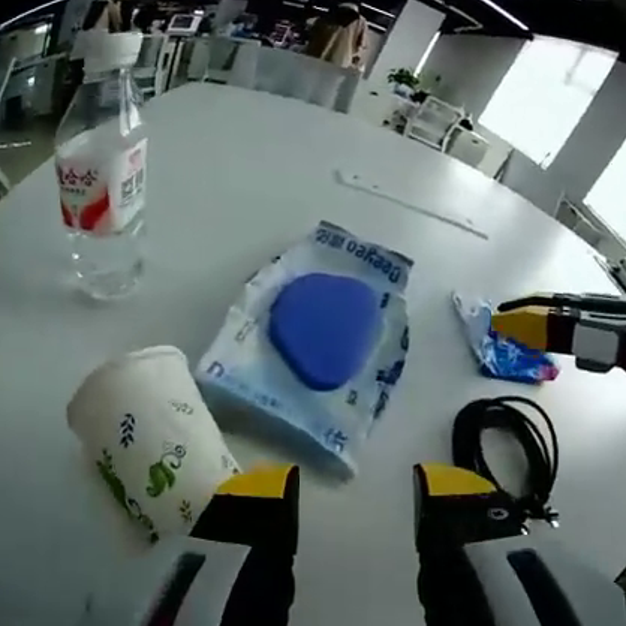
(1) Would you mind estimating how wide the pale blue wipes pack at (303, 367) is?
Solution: I'd say 0.124 m.
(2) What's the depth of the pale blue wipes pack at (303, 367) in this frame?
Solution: Somewhere near 0.192 m.
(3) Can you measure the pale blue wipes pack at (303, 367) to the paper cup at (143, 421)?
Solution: Around 0.111 m, point to point.
